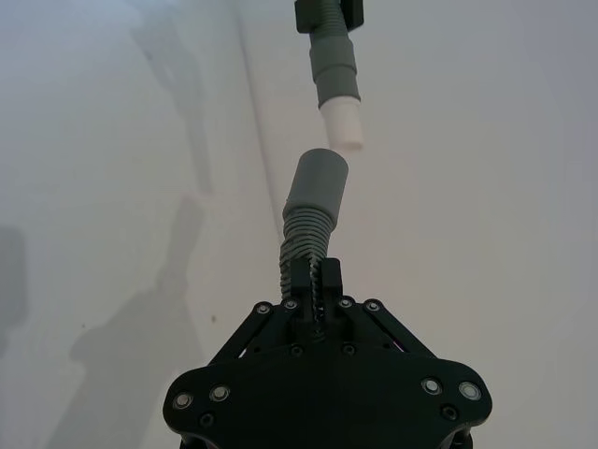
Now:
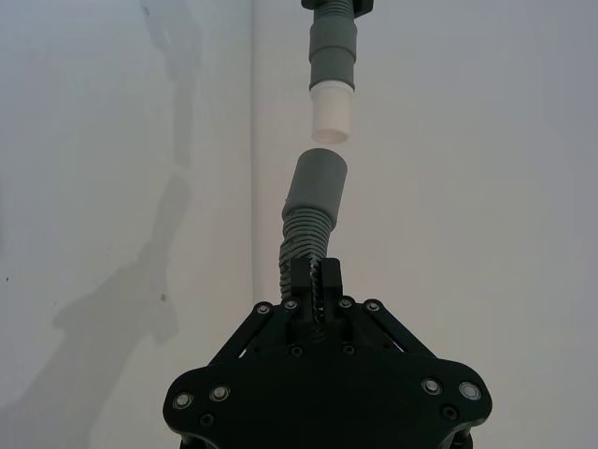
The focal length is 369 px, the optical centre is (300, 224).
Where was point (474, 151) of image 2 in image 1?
[477, 128]
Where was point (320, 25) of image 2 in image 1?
[319, 48]
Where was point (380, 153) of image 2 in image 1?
[386, 147]
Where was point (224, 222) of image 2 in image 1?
[252, 240]
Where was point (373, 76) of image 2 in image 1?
[365, 74]
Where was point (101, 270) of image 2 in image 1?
[156, 307]
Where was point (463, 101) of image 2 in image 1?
[458, 82]
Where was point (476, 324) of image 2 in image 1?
[510, 295]
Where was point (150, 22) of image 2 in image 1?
[154, 68]
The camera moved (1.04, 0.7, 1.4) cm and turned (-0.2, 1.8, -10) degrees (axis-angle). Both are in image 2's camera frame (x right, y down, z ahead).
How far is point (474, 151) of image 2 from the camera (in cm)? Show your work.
Match in image 1: (477, 128)
Lens distortion: small
Without the rotation = (477, 128) rotated by (0.2, -1.8, 10) degrees = (477, 159)
Disparity in y = 159 - 151 = 8 px, too small to triangulate
Depth by eye: about 42.8 cm
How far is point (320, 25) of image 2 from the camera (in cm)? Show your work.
Match in image 1: (319, 48)
Lens distortion: small
Without the rotation = (319, 48) rotated by (0.2, -1.8, 10) degrees = (338, 52)
Disparity in y = 52 - 25 = 27 px
Pixels from centre = 52 - 224 = -172 px
Depth = (focal length * move down - pixels from centre * move ahead) / disparity = (369 * 0.7 - (-172) * 1.4) / 27 = (258.3 - (-240.8)) / 27 = 499.1 / 27 = 18.5 cm
